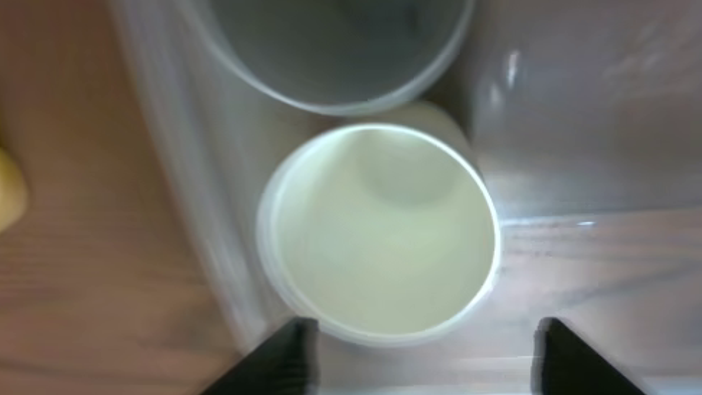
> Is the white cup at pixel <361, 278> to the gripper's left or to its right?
Left
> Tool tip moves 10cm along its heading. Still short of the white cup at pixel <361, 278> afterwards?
No
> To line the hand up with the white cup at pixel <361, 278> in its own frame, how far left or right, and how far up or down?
2.1cm left, 3.6cm down
